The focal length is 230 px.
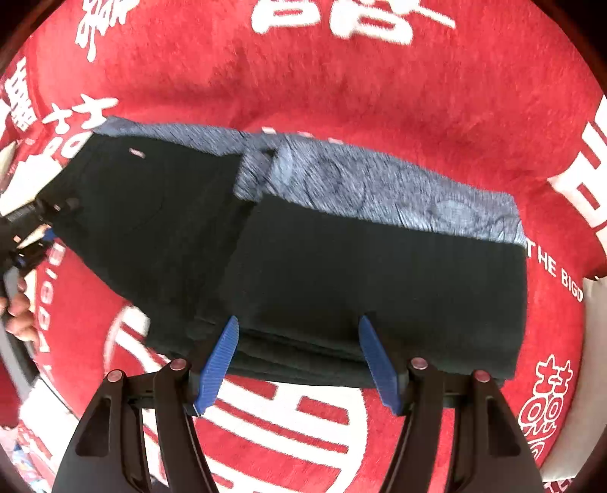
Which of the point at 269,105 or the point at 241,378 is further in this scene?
the point at 269,105

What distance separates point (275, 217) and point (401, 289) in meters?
0.094

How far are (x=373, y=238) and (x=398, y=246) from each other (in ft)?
0.058

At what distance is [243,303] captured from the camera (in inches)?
5.38

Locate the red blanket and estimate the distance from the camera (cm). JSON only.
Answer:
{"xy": [341, 94], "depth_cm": 18.5}

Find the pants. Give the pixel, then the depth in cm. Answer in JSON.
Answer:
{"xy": [341, 272], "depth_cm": 13.8}

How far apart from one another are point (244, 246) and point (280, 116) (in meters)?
0.175

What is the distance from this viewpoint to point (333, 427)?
0.449 ft

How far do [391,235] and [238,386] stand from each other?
152 mm

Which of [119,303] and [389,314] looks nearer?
[389,314]

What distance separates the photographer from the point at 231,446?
5.36 inches

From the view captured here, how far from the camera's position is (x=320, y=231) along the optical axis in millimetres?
150

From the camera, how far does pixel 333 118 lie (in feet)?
0.705

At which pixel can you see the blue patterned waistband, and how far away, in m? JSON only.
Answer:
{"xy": [398, 189], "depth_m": 0.153}

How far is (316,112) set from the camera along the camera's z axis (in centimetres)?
21.5

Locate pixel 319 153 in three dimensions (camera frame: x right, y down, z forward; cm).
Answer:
(1.6, -7.8, 16.1)

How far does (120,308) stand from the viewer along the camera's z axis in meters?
0.190

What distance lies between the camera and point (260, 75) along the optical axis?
18.5 cm

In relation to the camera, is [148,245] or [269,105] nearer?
[148,245]

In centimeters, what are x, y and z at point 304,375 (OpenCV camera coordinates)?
(0.4, 7.2, 13.1)
